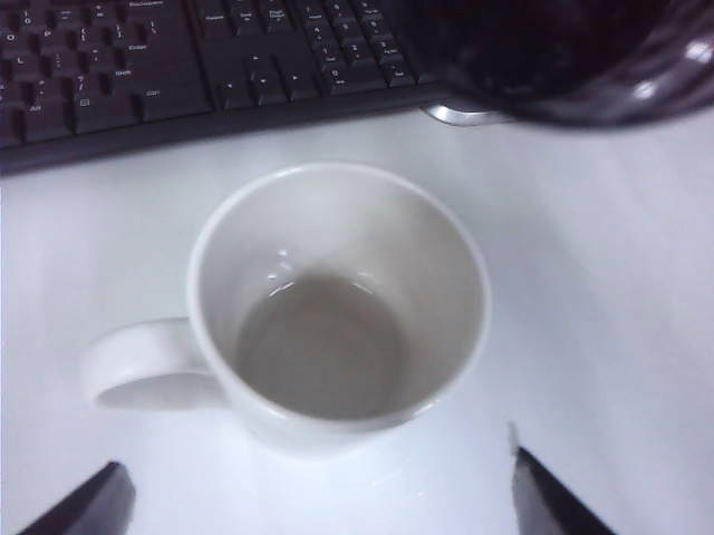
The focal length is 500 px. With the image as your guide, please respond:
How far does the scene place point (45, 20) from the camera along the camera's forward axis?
28.8cm

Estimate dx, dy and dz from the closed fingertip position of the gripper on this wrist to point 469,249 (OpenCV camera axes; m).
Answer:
(0.040, -0.044, 0.056)

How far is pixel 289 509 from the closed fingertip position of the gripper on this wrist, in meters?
0.145

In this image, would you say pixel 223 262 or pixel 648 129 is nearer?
pixel 223 262

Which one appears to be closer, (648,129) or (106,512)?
(106,512)

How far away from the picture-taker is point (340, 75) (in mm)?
306

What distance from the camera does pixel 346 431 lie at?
0.123 metres

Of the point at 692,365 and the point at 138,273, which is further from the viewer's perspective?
the point at 692,365

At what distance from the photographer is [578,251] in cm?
31.1

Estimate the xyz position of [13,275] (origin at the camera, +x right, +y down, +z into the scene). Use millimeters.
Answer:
(-171, 3, 246)

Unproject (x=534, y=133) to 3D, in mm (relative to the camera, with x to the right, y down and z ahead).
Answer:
(116, -94, 350)

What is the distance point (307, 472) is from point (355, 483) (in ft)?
0.073

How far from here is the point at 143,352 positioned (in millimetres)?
145

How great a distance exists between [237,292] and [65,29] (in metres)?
0.220

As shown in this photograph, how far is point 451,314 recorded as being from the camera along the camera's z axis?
0.159 m

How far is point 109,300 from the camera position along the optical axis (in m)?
0.249

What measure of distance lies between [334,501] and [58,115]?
0.236m

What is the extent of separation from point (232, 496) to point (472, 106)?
27.1cm

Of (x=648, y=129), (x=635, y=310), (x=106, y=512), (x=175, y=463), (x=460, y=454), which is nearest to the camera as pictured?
(x=106, y=512)

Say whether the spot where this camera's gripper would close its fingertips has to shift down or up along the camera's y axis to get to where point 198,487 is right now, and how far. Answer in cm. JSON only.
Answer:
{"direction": "down", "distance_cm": 5.6}

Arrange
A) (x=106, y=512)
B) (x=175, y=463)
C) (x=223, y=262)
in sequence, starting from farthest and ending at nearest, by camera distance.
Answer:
(x=175, y=463)
(x=223, y=262)
(x=106, y=512)

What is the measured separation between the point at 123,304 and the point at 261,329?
80mm

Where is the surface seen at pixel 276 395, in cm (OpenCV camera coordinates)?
(-4.0, 5.6, 22.6)

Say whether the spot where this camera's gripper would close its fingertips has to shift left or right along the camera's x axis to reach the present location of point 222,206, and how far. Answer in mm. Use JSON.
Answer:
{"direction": "left", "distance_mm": 32}

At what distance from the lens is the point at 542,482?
84mm

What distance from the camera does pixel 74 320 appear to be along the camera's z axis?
0.242 m

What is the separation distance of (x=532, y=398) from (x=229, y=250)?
18.3 cm
